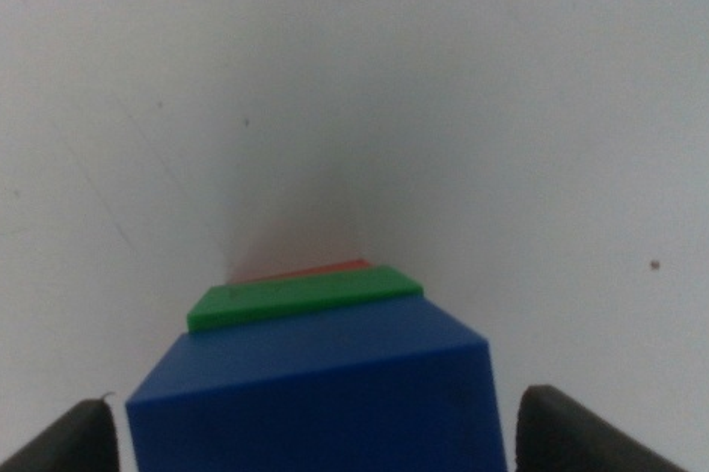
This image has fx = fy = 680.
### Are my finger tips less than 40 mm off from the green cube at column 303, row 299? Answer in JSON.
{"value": false}

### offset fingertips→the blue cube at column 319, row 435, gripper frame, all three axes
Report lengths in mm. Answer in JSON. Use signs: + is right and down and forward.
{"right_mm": -1, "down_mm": -1, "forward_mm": -1}

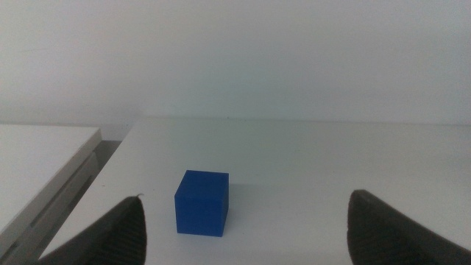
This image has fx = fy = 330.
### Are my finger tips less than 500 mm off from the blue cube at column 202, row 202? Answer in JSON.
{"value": true}

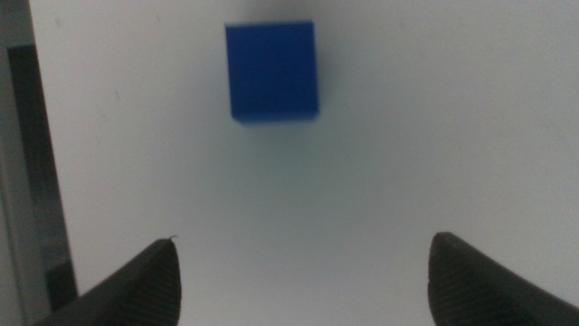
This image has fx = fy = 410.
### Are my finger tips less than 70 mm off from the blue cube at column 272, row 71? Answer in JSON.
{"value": false}

